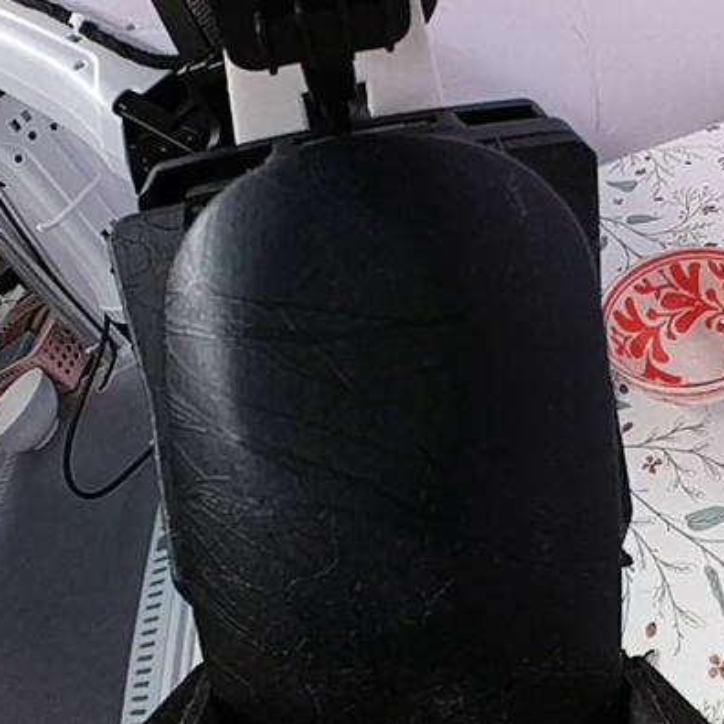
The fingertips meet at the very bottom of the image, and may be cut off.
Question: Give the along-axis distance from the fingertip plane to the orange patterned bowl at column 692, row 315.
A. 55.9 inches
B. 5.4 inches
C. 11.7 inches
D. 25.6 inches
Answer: C

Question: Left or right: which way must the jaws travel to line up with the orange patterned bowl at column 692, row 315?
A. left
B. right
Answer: B

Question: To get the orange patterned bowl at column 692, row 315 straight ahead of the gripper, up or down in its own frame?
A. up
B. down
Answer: B

